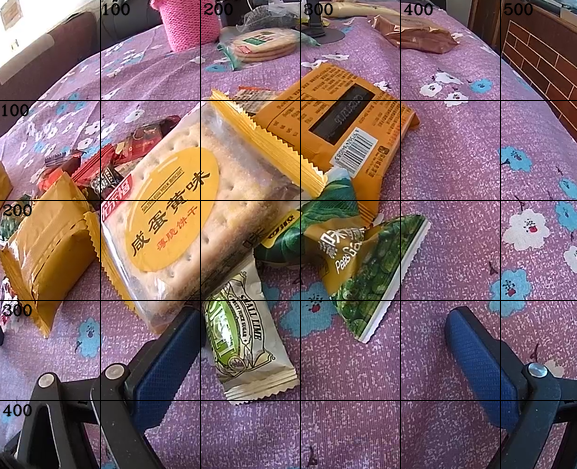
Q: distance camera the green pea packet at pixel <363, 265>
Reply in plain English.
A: From where the picture was taken, the green pea packet at pixel <363, 265> is about 9.7 cm away.
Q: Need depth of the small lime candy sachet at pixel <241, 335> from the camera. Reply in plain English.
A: The small lime candy sachet at pixel <241, 335> has a depth from the camera of 9.2 cm.
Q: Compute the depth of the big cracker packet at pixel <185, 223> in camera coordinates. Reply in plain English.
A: The big cracker packet at pixel <185, 223> appears at a camera distance of 10.1 cm.
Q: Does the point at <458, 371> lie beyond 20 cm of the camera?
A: no
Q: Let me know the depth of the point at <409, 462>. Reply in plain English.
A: The z-distance from the camera to the point at <409, 462> is 6.8 cm.
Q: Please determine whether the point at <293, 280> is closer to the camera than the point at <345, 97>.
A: yes
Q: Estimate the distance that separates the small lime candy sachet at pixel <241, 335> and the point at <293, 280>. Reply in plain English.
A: A string stretched from the small lime candy sachet at pixel <241, 335> to the point at <293, 280> would measure 4.2 cm.
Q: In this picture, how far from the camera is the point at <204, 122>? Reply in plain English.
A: The point at <204, 122> lies at roughly 11.6 cm from the camera.
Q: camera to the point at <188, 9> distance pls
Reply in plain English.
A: The point at <188, 9> has a depth from the camera of 28.0 cm.
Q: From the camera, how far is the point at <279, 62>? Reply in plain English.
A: Along the camera's viewing axis, the point at <279, 62> is 25.0 cm out.
